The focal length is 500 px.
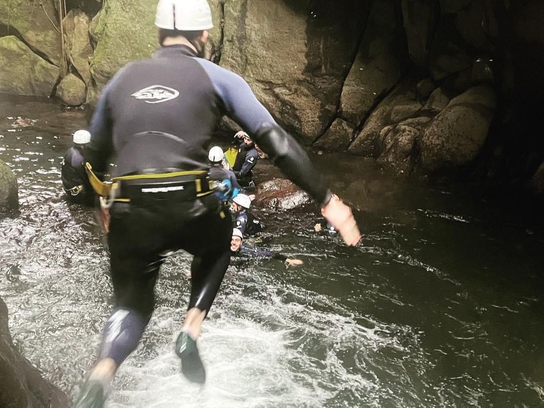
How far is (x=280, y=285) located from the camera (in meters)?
6.86

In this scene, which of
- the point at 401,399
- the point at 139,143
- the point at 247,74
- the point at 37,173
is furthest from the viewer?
the point at 247,74

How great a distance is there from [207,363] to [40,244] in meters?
3.52

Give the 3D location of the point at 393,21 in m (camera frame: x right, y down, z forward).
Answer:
(2.89, -4.36, 11.84)

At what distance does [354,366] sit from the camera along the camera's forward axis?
543 cm

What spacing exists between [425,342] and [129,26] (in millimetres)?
11206

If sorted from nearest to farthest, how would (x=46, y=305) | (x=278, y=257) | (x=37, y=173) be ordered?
(x=46, y=305) → (x=278, y=257) → (x=37, y=173)

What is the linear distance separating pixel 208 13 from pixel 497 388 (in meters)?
4.74

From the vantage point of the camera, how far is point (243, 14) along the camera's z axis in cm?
1228

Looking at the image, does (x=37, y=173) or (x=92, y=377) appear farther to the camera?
(x=37, y=173)

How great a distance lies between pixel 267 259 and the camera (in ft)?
24.3

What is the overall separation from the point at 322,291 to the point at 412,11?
7355 millimetres

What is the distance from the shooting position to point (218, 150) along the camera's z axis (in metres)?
7.63

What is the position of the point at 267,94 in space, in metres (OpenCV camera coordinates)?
(-0.10, -2.72, 12.32)

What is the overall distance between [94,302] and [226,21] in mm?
8674

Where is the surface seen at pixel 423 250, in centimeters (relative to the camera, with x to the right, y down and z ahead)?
(243, 74, 793)

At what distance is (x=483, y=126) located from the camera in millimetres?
10129

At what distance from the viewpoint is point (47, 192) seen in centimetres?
919

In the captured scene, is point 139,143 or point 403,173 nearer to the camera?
point 139,143

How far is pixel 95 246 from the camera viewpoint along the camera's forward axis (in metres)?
7.50

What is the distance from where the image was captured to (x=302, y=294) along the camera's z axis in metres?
6.70

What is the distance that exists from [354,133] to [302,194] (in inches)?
143
